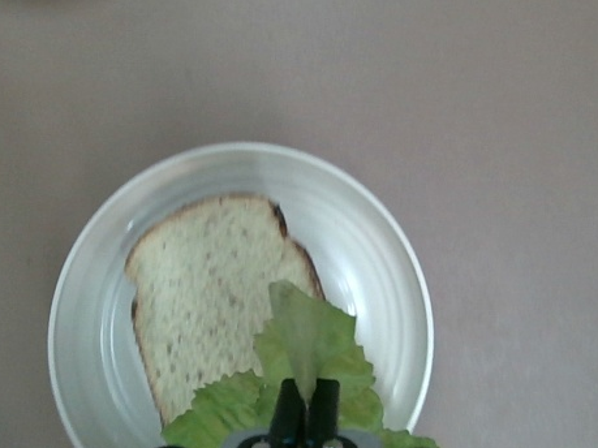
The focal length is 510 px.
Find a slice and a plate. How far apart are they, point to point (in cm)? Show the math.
Slice: pixel (202, 268), depth ≈ 26.9 cm
Plate: pixel (364, 258), depth ≈ 27.1 cm
Gap across the image ≈ 8.6 cm
Depth gap = 27.1 - 26.9 = 0.2 cm
Total distance = sqrt(gap across the image^2 + depth gap^2) = sqrt(8.6^2 + 0.2^2) = 8.6 cm
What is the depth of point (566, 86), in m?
0.293
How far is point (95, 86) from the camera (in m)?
0.300
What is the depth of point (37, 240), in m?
0.291
